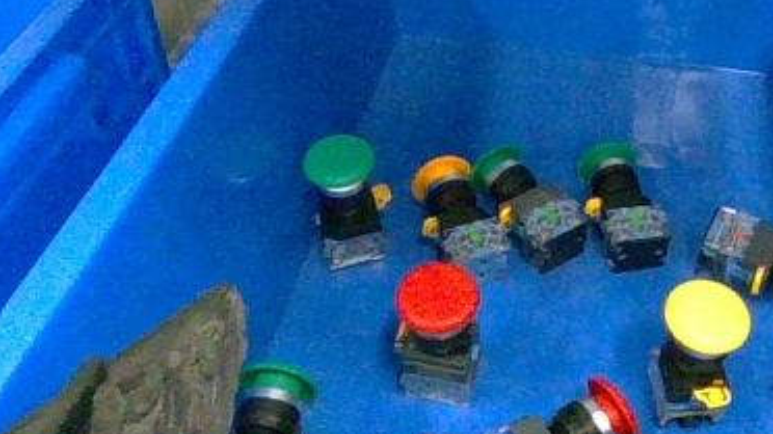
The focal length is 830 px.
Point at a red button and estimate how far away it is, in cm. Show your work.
Position in the image: (437, 293)
Opposite edges: (397, 299), (478, 299)
Apparent span = 478 - 397 = 81 px
True span ≈ 3.9 cm
Distance from the camera = focal length * true span / apparent span = 830 * 3.9 / 81 = 40.0 cm
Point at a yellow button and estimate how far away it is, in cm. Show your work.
Position in the image: (709, 320)
Opposite edges: (665, 318), (751, 318)
Apparent span = 751 - 665 = 86 px
True span ≈ 4.1 cm
Distance from the camera = focal length * true span / apparent span = 830 * 4.1 / 86 = 39.6 cm
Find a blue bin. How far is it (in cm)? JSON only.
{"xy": [742, 13], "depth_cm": 62.4}
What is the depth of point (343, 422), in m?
0.40
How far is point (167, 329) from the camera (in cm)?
9.0
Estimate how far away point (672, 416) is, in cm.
40.2
